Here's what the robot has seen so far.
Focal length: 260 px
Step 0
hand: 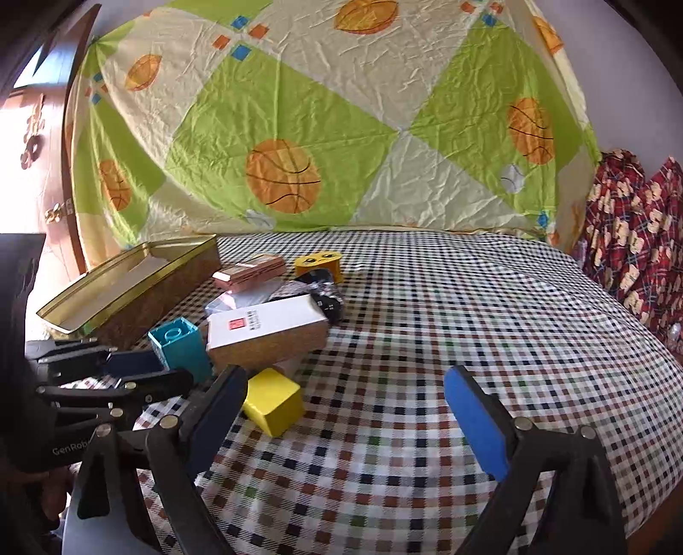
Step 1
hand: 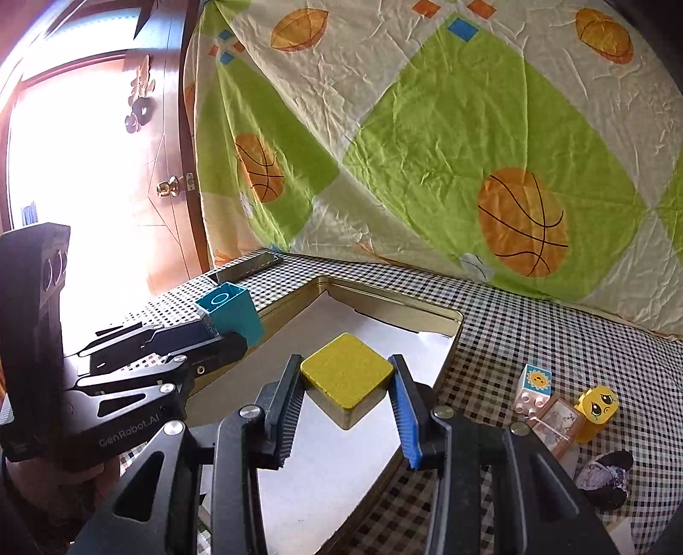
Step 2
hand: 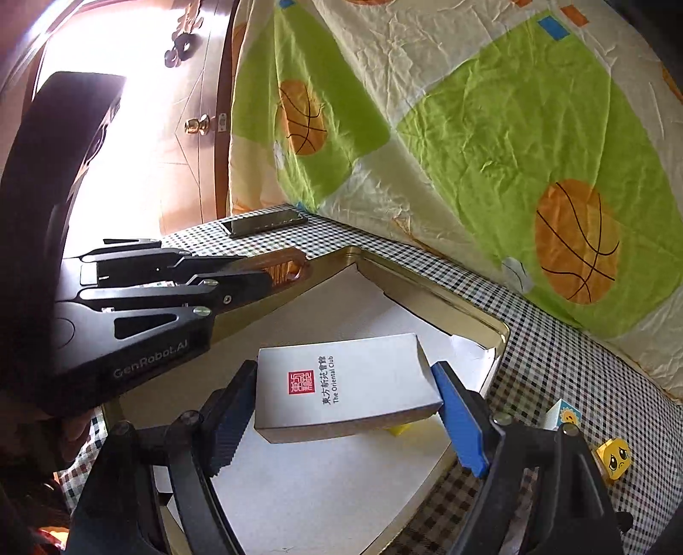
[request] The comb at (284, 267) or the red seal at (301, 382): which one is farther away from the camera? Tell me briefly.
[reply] The comb.
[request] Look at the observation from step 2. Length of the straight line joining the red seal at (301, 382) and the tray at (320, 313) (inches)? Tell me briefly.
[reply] Straight line: 6 in.
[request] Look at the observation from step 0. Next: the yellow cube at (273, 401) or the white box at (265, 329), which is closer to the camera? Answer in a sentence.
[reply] The yellow cube is closer.
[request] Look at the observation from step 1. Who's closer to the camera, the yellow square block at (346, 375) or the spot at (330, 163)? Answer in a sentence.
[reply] The yellow square block at (346, 375) sits closer.
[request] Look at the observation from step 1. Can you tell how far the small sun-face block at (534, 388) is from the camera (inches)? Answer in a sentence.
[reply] The camera is 7 in from the small sun-face block at (534, 388).
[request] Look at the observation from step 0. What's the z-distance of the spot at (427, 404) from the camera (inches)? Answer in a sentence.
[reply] The depth is 6 in.
